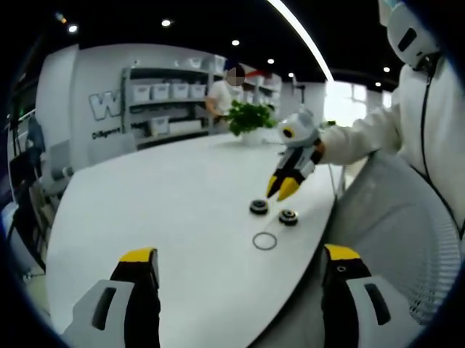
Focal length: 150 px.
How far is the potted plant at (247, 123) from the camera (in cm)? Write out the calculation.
True span ≈ 29.6 cm
Endpoints: (227, 121), (272, 126)
Span in the image = √((272 − 227)² + (126 − 121)²) = 45 px
Depth = focal length × true span / span in the image = 150 × 29.6 / 45 = 98.7 cm
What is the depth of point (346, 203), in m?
0.320
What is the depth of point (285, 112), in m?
4.836
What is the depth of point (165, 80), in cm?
217.0
